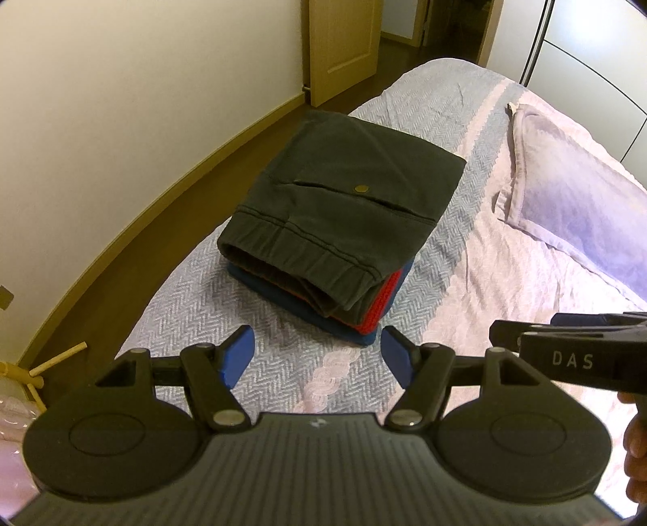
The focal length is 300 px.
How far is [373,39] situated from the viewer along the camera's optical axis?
1644 mm

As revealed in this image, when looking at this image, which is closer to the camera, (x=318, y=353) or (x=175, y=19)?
(x=318, y=353)

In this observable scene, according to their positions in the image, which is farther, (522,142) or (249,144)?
(249,144)

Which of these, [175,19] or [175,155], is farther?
[175,155]

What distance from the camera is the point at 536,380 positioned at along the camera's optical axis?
0.07 metres

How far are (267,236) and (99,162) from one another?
1.00 m

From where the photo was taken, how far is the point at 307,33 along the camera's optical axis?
133.6 cm

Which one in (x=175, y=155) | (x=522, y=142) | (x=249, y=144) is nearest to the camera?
(x=522, y=142)

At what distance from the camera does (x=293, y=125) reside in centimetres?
159.2

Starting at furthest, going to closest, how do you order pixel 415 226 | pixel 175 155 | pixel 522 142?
1. pixel 175 155
2. pixel 522 142
3. pixel 415 226

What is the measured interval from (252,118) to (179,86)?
0.51 metres

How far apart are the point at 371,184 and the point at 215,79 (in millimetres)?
1136

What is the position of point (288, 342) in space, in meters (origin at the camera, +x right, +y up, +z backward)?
(-0.050, -0.128, -0.476)

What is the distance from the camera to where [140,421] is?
54mm

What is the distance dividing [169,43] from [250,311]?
1.08 meters

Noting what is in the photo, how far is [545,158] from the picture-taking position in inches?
19.30

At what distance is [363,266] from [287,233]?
3.85 inches

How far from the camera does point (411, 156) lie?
44.3cm

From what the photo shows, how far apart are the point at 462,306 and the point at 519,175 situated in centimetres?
31.9

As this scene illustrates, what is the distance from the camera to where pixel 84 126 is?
75.7 cm

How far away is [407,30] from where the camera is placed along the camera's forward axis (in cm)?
212.9

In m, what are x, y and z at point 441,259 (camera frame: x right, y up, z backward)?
(0.241, 0.005, -0.575)

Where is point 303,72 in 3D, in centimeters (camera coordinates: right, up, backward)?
(-9.7, 109.4, -151.4)
